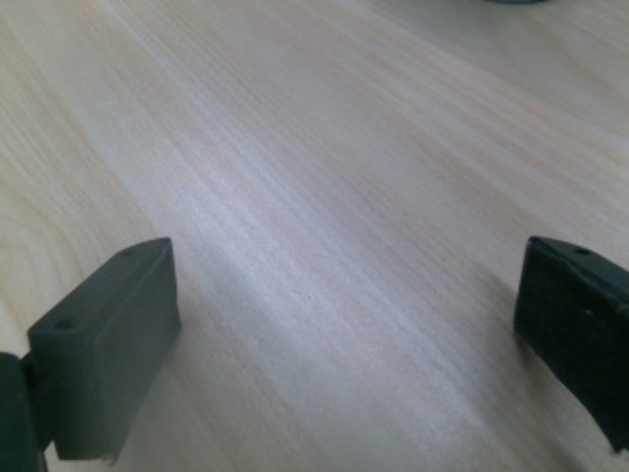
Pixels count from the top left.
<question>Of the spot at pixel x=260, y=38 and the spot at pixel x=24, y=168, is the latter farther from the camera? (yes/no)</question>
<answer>No</answer>
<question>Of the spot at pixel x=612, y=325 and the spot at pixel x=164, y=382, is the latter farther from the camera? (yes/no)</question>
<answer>Yes</answer>
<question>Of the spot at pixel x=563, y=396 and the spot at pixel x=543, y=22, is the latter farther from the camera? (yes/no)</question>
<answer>Yes</answer>
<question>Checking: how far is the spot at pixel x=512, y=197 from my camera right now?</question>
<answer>Approx. 11.9 cm</answer>
